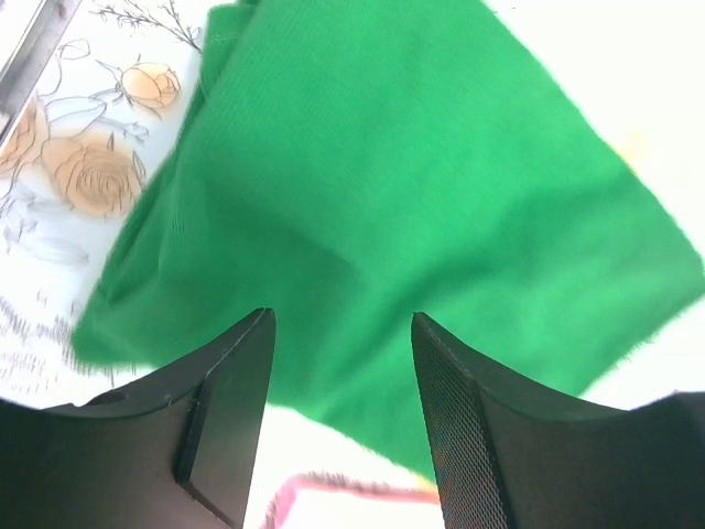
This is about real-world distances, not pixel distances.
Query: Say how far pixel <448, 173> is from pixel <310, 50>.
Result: 7.1cm
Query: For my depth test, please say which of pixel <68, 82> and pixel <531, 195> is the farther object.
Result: pixel <531, 195>
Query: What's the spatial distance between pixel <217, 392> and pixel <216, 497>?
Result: 2.1cm
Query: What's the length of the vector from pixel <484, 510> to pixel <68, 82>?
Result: 17.4cm
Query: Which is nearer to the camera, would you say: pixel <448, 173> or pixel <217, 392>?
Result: pixel <217, 392>
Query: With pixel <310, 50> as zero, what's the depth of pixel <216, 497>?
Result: -6.2cm
